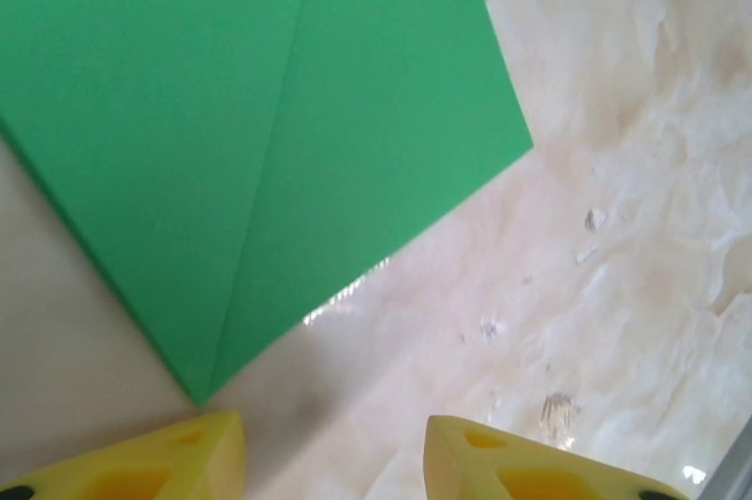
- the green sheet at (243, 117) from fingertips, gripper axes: left 2 cm, up 5 cm and forward 2 cm
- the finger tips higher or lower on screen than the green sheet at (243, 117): lower
